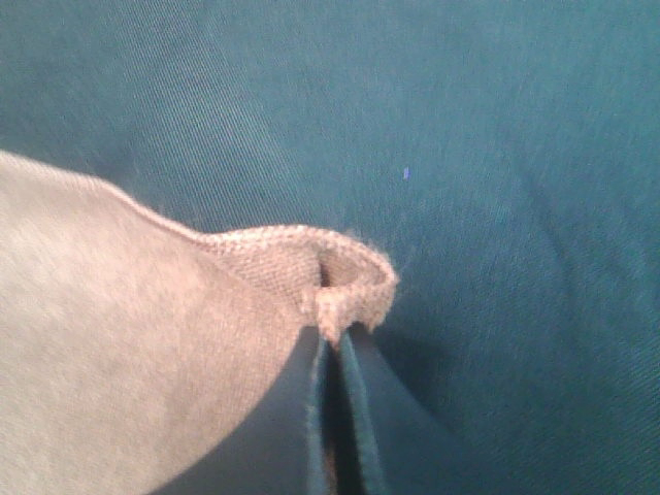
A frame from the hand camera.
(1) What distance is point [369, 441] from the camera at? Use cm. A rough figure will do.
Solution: Maybe 7 cm.
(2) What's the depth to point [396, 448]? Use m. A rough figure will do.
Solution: 0.07 m.
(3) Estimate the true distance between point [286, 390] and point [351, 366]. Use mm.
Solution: Close to 15 mm.
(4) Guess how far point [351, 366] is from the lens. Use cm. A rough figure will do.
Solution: 10 cm.
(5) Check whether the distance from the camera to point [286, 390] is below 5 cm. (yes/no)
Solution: No
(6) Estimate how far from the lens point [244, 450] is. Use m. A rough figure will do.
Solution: The camera is 0.07 m from point [244, 450].
